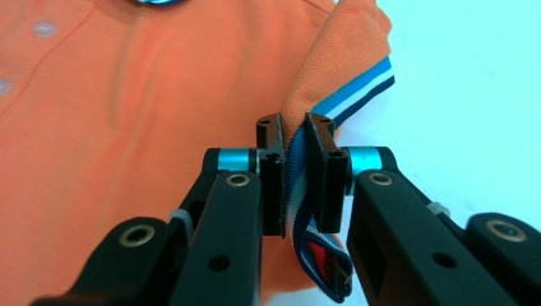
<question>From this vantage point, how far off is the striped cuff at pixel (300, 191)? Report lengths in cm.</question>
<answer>Approx. 11.0 centimetres</answer>
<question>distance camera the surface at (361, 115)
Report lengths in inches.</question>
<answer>Approx. 6.7 inches</answer>
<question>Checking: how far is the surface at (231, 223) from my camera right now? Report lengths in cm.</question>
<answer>Approx. 6.1 centimetres</answer>
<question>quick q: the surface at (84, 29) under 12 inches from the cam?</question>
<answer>Yes</answer>
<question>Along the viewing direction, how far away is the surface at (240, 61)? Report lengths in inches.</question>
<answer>Approx. 7.1 inches</answer>
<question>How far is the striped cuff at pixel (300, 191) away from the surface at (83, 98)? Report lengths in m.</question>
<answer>Approx. 0.152 metres</answer>
